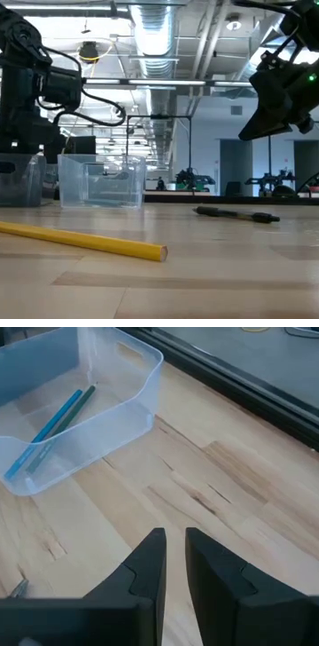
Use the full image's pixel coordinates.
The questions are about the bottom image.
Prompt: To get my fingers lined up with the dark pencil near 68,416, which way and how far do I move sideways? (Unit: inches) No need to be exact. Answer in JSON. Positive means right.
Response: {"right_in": -4}

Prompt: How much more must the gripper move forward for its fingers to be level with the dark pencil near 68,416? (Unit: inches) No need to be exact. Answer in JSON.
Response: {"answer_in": 10}

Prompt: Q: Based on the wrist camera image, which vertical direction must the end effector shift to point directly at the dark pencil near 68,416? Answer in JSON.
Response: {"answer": "up"}

